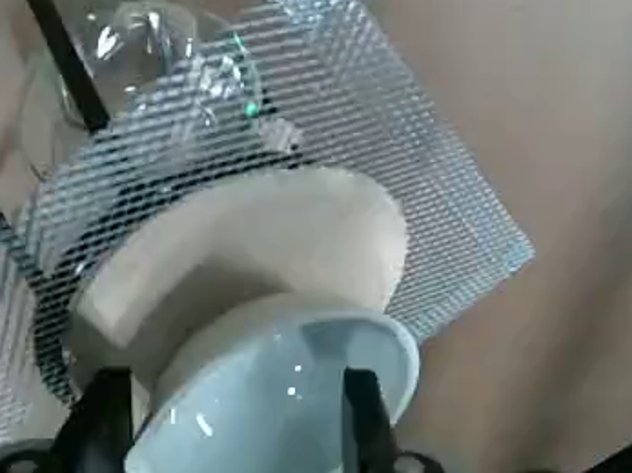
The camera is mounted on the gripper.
gap fingertips the white crucible at (235,404): 11 millimetres
